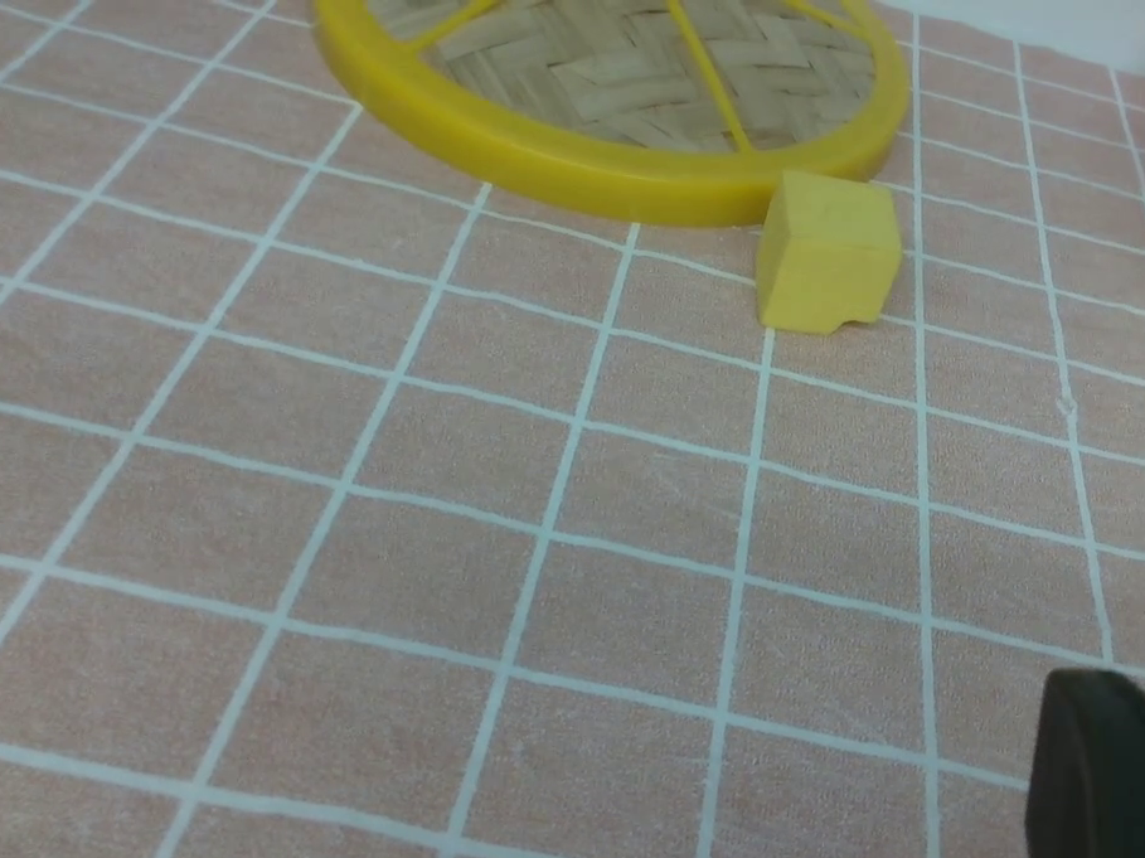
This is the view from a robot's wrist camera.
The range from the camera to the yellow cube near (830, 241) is 32.6 cm.
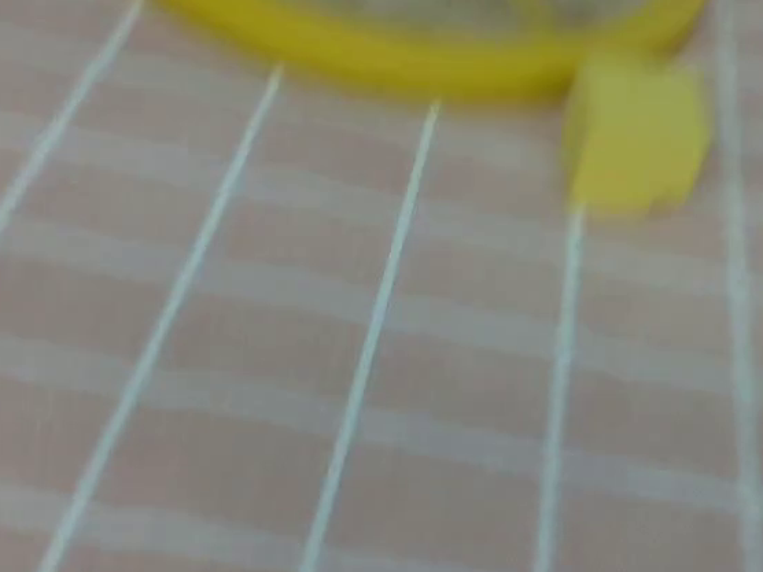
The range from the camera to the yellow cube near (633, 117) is 34.5 cm.
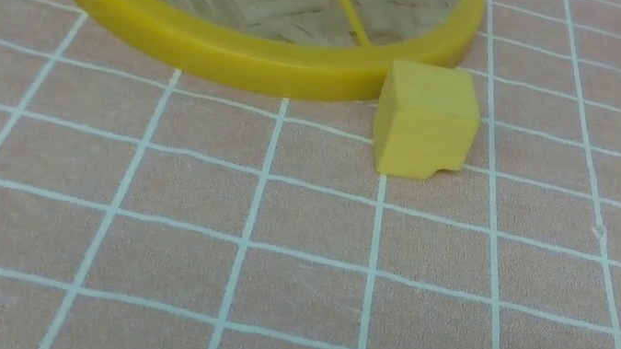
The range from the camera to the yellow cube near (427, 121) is 32.9 cm.
